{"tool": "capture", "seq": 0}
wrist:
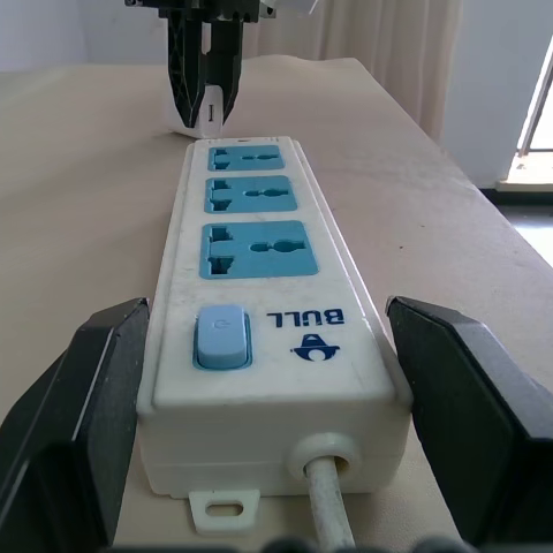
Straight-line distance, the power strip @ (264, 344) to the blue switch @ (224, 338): 1 centimetre.
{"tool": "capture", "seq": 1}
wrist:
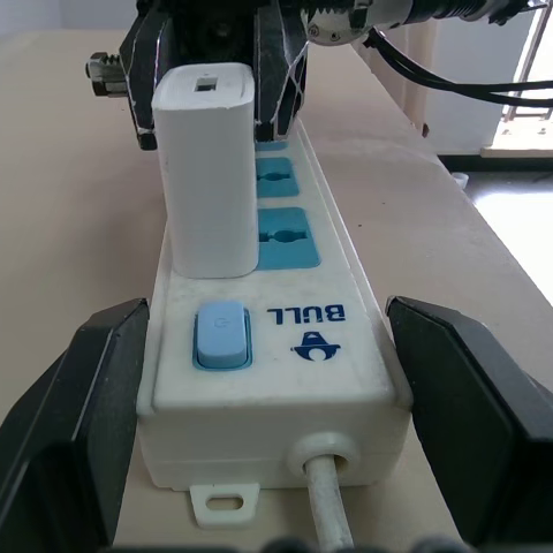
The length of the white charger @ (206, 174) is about 6 centimetres.
